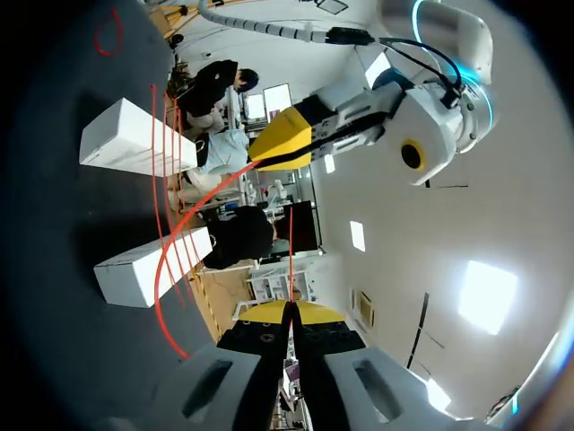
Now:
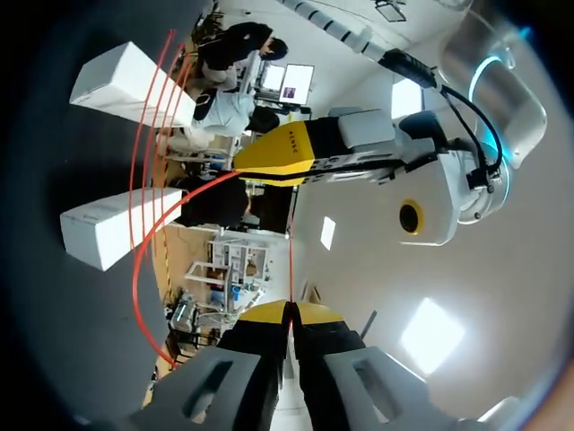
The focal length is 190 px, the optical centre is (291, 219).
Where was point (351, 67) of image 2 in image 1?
[321, 71]
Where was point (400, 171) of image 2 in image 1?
[386, 122]
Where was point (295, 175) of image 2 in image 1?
[302, 151]
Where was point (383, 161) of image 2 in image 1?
[367, 117]
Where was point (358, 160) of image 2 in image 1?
[345, 119]
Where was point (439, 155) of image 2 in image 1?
[406, 91]
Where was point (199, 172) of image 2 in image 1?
[217, 217]
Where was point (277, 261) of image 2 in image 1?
[318, 279]
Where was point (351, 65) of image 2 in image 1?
[320, 70]
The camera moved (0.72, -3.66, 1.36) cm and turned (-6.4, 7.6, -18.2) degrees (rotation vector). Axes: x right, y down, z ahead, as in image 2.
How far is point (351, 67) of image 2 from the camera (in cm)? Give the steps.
Same point in image 1: (321, 71)
Lens distortion: too large to triangulate
Depth by eye ≈ 252.4 cm
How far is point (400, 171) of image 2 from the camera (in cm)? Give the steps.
Same point in image 1: (386, 122)
Lens distortion: too large to triangulate
Depth by eye ≈ 13.1 cm
